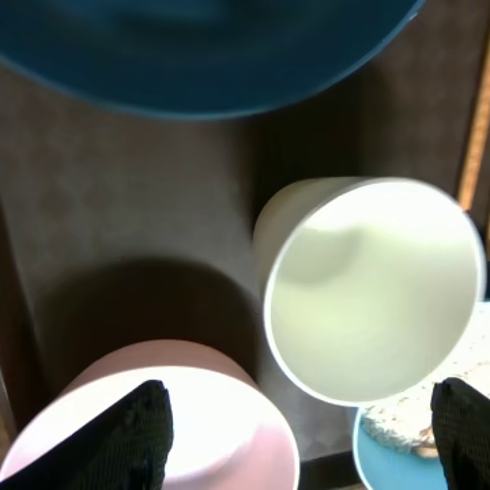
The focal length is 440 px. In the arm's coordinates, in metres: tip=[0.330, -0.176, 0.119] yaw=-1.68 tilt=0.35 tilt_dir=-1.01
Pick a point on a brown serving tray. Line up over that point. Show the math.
Brown serving tray: at (102, 199)
Going straight down, the gripper lands at: (258, 327)
Offset right in the picture ≈ -0.051 m
Offset up in the picture ≈ 0.029 m
Picture right, in the arm's axes = (cos(yaw), sin(yaw)) = (cos(-1.68), sin(-1.68)) = (-0.109, -0.994)
Picture up, in the arm's axes = (-sin(yaw), cos(yaw)) = (0.994, -0.109)
Move = offset right × picture right + offset up × picture up = -0.051 × (-0.109, -0.994) + 0.029 × (0.994, -0.109) = (0.034, 0.048) m
New position = tip + move = (0.330, -0.176) + (0.034, 0.048) = (0.364, -0.128) m
Distance to move = √(0.034² + 0.048²) = 0.059 m
Already lined up (within 0.02 m)? 0.059 ≥ 0.02, so no
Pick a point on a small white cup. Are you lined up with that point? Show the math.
Small white cup: at (369, 245)
Going straight down, the gripper lands at: (258, 327)
Offset right in the picture ≈ 0.064 m
Offset up in the picture ≈ 0.008 m
Picture right, in the arm's axes = (cos(yaw), sin(yaw)) = (cos(-1.68), sin(-1.68)) = (-0.109, -0.994)
Picture up, in the arm's axes = (-sin(yaw), cos(yaw)) = (0.994, -0.109)
Move = offset right × picture right + offset up × picture up = 0.064 × (-0.109, -0.994) + 0.008 × (0.994, -0.109) = (0.001, -0.064) m
New position = tip + move = (0.330, -0.176) + (0.001, -0.064) = (0.331, -0.240) m
Distance to move = √(0.001² + (-0.064)²) = 0.064 m
Lined up (within 0.02 m)? 0.064 ≥ 0.02, so no
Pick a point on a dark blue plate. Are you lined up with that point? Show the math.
Dark blue plate: at (176, 59)
Going straight down, the gripper lands at: (258, 327)
Offset right in the picture ≈ -0.018 m
Offset up in the picture ≈ 0.085 m
Picture right, in the arm's axes = (cos(yaw), sin(yaw)) = (cos(-1.68), sin(-1.68)) = (-0.109, -0.994)
Picture up, in the arm's axes = (-sin(yaw), cos(yaw)) = (0.994, -0.109)
Move = offset right × picture right + offset up × picture up = -0.018 × (-0.109, -0.994) + 0.085 × (0.994, -0.109) = (0.086, 0.009) m
New position = tip + move = (0.330, -0.176) + (0.086, 0.009) = (0.416, -0.167) m
Distance to move = √(0.086² + 0.009²) = 0.086 m
Lined up (within 0.02 m)? 0.086 ≥ 0.02, so no
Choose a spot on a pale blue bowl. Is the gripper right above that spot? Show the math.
Pale blue bowl: at (394, 470)
Going straight down, the gripper lands at: (258, 327)
Offset right in the picture ≈ 0.084 m
Offset up in the picture ≈ -0.118 m
Picture right, in the arm's axes = (cos(yaw), sin(yaw)) = (cos(-1.68), sin(-1.68)) = (-0.109, -0.994)
Picture up, in the arm's axes = (-sin(yaw), cos(yaw)) = (0.994, -0.109)
Move = offset right × picture right + offset up × picture up = 0.084 × (-0.109, -0.994) + (-0.118) × (0.994, -0.109) = (-0.126, -0.071) m
New position = tip + move = (0.330, -0.176) + (-0.126, -0.071) = (0.204, -0.247) m
Distance to move = √((-0.126)² + (-0.071)²) = 0.145 m
Lined up (within 0.02 m)? 0.145 ≥ 0.02, so no
